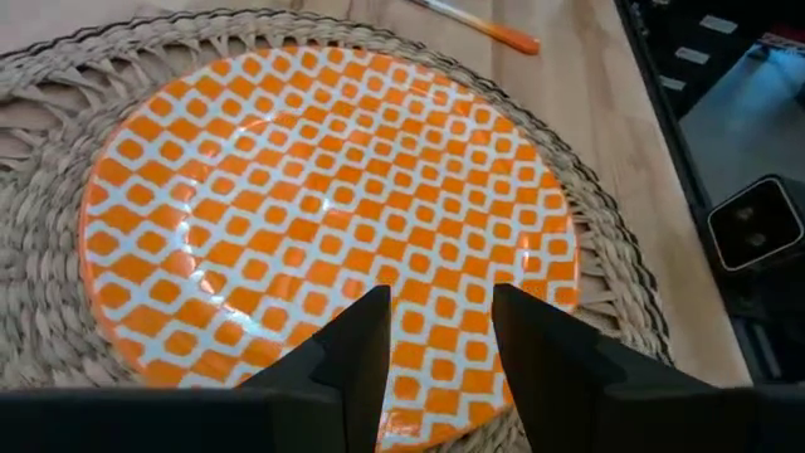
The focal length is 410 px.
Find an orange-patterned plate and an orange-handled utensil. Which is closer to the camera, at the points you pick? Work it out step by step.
Orange-patterned plate: at (315, 175), depth ≈ 20.3 cm
Orange-handled utensil: at (507, 35), depth ≈ 34.6 cm
Compare the depths: 20.3 < 34.6
Answer: orange-patterned plate
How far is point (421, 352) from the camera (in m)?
0.17
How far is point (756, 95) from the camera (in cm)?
208.0
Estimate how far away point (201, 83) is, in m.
0.20
